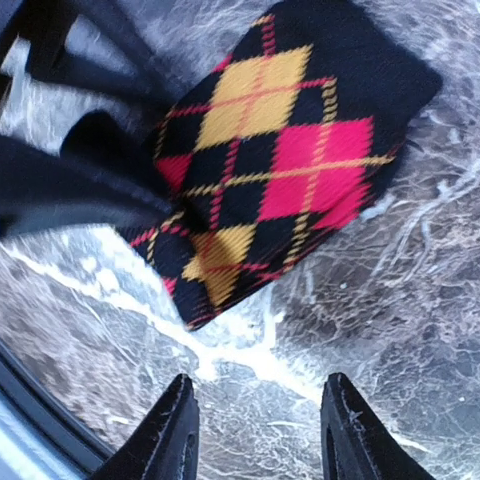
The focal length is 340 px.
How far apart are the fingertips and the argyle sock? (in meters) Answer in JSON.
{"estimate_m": 0.092}
